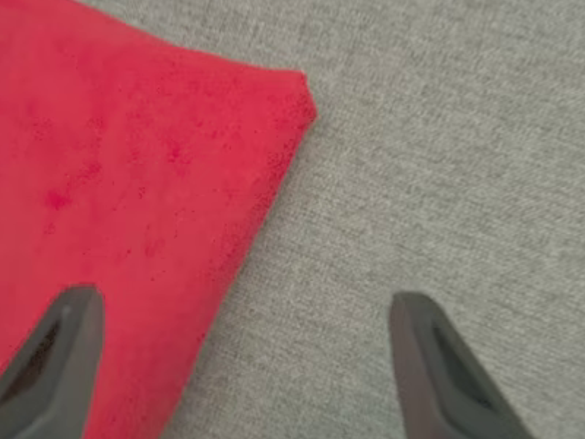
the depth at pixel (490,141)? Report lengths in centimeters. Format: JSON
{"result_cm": 18.0}
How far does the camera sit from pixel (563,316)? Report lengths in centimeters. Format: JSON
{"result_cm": 17.0}
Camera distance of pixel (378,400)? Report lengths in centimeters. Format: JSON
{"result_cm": 17.5}
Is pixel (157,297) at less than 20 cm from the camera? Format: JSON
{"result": true}
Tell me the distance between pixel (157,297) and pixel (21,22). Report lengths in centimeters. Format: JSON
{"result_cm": 8.2}
